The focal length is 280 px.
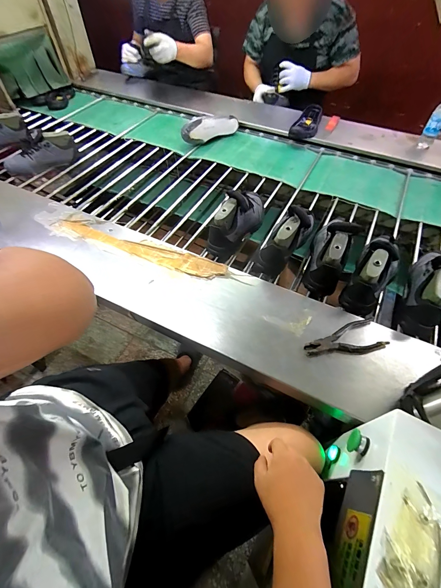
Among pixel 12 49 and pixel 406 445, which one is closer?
pixel 406 445

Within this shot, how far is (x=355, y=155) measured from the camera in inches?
49.01

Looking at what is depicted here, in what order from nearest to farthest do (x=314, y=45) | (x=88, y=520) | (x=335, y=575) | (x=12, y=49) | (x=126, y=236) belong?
(x=88, y=520)
(x=335, y=575)
(x=126, y=236)
(x=12, y=49)
(x=314, y=45)

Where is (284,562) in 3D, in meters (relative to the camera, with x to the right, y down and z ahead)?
(0.073, 0.303, 0.316)

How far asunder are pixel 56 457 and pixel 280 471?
0.954ft

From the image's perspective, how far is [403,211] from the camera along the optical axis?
101.7 centimetres

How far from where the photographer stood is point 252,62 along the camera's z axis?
66.40 inches

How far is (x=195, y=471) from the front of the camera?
1.605 ft

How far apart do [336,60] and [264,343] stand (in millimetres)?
1747

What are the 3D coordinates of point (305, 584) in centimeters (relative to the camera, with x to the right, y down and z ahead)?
(9.0, 30.7, 29.5)

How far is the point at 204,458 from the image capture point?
51.5 cm

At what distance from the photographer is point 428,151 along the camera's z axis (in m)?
1.23

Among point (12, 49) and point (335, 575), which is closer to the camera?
point (335, 575)

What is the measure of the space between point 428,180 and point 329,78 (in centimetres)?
91.3

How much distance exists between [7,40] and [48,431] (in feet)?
5.99

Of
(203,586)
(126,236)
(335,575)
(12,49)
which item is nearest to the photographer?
(335,575)

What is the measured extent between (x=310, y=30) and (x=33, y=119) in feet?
5.21

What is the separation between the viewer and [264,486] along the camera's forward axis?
385 millimetres

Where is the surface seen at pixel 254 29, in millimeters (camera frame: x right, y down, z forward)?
(192, -1518, 1603)

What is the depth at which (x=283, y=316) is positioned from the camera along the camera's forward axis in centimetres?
68.5

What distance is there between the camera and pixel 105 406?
534 millimetres

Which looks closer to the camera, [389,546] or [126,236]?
[389,546]

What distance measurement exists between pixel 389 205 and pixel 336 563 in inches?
41.29
